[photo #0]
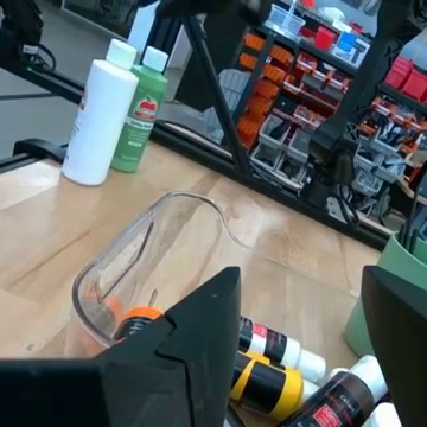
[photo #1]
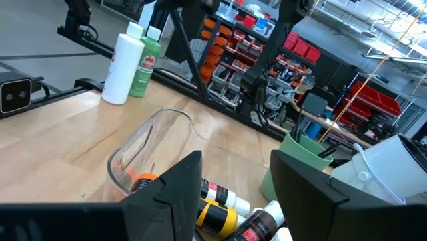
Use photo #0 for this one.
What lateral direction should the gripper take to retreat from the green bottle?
Right.
